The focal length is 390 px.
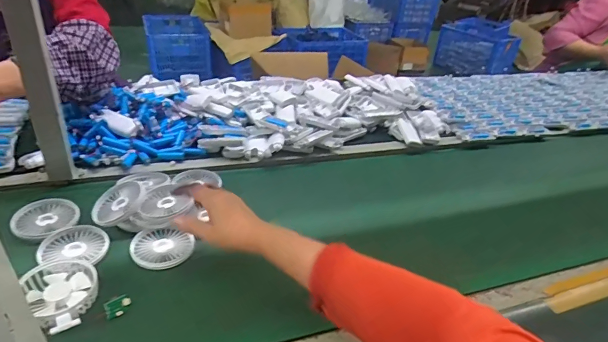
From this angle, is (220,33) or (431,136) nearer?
(431,136)

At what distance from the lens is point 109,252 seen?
57.0cm

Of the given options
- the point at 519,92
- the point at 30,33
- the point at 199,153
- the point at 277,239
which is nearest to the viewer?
the point at 277,239

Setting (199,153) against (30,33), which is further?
(199,153)

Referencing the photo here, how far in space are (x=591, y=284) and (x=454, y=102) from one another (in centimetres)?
60.3

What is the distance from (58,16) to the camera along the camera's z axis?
2.471 feet

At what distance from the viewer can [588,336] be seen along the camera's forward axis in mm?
542

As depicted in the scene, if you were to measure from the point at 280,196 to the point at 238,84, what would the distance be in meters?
0.32

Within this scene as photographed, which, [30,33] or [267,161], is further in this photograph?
[267,161]

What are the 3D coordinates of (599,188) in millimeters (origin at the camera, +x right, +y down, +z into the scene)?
(1061, 61, 1413)

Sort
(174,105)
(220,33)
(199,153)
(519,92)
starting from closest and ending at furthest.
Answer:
(199,153) < (174,105) < (519,92) < (220,33)

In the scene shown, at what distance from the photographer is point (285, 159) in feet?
2.66

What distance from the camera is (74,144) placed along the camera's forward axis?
28.73 inches

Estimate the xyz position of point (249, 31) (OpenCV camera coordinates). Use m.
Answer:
(-0.338, -0.866, 2.447)

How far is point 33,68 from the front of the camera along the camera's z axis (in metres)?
0.58

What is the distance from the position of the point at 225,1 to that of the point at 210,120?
1.80 metres

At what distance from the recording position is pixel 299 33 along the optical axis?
2648mm

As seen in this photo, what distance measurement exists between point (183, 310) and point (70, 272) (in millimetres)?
168

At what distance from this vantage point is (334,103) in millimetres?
944

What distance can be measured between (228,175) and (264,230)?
353 mm

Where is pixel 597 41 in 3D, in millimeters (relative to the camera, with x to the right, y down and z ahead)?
(1059, -466, 1419)

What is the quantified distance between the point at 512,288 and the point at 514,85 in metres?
0.89

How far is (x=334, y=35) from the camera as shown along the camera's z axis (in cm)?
272.6
